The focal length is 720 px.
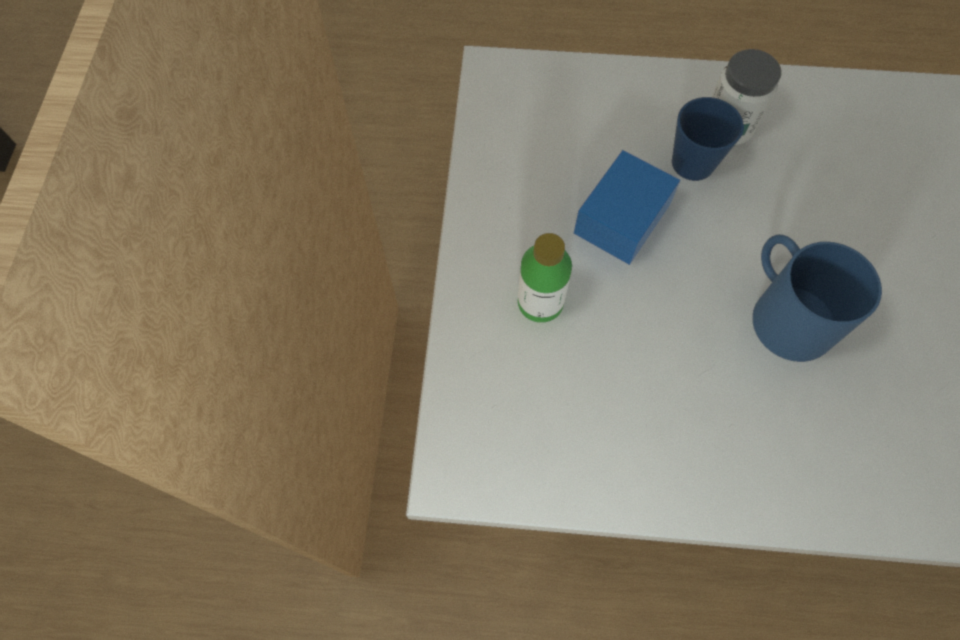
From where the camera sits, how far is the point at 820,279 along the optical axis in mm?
785

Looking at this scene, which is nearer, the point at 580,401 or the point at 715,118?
the point at 580,401

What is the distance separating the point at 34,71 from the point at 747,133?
2.102 meters

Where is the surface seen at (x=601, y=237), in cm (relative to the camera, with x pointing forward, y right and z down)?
(82.0, 13.8, -9.3)

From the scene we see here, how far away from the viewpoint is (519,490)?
73.1cm

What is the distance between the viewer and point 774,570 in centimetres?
154.5

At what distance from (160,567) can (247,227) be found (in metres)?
1.114

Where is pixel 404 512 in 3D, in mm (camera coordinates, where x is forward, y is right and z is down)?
(1599, -167, 425)

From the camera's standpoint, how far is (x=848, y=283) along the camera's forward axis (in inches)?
29.78

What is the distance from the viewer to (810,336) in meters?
0.726

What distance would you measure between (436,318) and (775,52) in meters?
1.781

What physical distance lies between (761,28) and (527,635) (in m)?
1.816

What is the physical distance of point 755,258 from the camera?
0.836 metres

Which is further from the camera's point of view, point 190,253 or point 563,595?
point 563,595

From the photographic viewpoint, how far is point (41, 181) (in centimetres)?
42.5

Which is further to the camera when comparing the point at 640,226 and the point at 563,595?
the point at 563,595

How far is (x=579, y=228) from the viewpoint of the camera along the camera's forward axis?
2.733 ft
